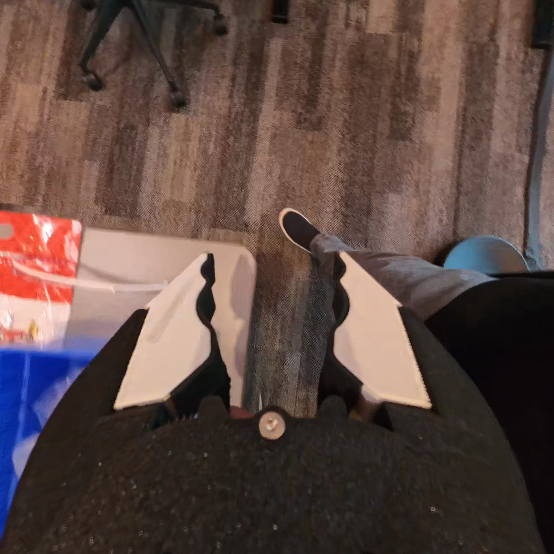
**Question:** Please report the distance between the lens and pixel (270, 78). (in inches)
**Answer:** 42.3 inches.

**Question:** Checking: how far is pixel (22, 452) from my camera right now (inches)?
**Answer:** 8.7 inches.

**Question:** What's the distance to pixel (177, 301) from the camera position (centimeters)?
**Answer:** 9.3 centimeters.

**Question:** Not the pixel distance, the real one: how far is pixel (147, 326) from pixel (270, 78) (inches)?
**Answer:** 53.6 inches.

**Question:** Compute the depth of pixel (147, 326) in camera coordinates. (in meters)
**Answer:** 0.081 meters.

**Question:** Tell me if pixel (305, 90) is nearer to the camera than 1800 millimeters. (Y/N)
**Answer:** Y.

